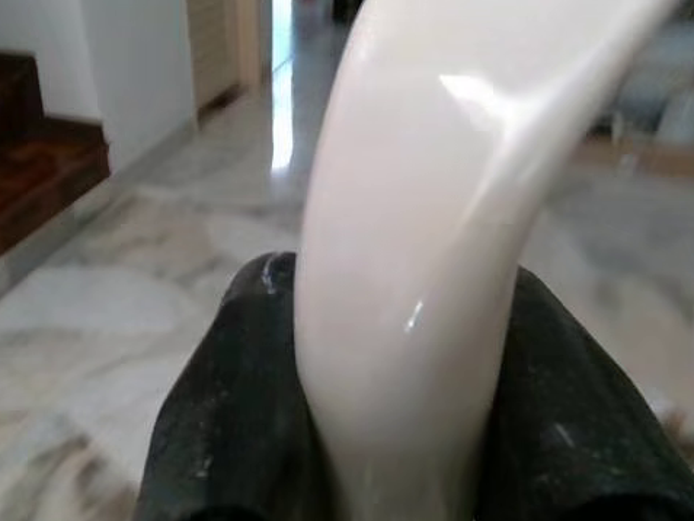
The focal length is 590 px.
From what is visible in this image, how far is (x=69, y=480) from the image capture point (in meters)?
0.917

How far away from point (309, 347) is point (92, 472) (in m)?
1.028

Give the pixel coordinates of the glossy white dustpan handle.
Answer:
(453, 192)

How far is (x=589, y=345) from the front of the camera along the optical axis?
6.8 centimetres

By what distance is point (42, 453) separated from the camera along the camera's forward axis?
37.62 inches

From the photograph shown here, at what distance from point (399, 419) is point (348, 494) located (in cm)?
1.1

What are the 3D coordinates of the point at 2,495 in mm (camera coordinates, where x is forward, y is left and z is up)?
(887, 549, -374)

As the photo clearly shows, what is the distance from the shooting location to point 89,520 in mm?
866

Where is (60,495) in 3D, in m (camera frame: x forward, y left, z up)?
(0.895, 0.457, -0.374)

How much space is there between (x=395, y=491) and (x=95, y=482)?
1.011m

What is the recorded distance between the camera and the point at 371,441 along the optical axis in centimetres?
5.7

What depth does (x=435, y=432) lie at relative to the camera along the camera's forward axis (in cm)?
5.7

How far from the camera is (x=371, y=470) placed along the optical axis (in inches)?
2.31

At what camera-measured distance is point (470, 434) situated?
60mm
